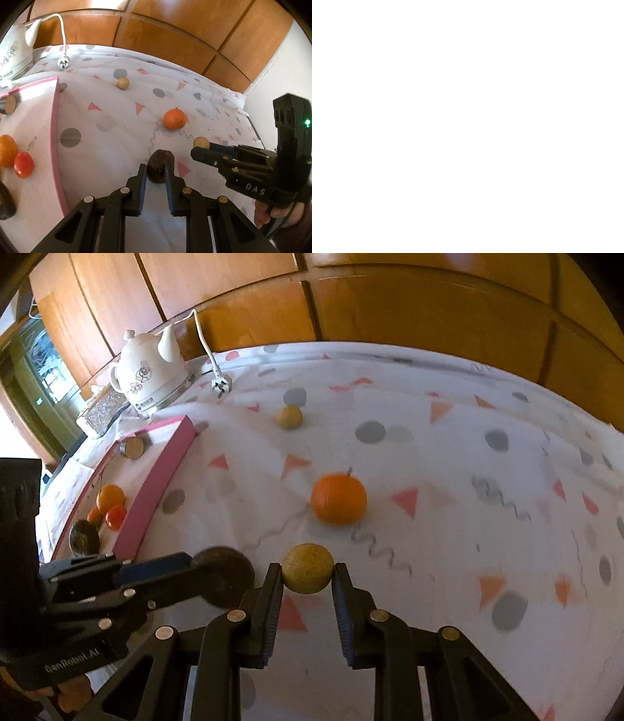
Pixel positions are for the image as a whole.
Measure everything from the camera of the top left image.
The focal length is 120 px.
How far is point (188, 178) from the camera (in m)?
0.17
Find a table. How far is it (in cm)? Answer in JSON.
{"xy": [109, 124], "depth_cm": 16.5}
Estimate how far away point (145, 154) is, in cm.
16.4
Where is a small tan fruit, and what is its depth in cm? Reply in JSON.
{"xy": [200, 142], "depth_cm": 15.4}
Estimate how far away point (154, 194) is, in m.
0.13
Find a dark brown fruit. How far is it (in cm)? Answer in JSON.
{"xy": [160, 167], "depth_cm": 12.2}
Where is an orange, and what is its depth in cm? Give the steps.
Position in the image: (174, 119)
Endpoints: (173, 109), (176, 129)
Size in the image = √((176 - 173)² + (129 - 109)²) = 20 px
Actual size ≈ 3.5 cm
Distance from the camera = focal length · actual size / size in the image = 120 · 3.5 / 20 = 21.0 cm
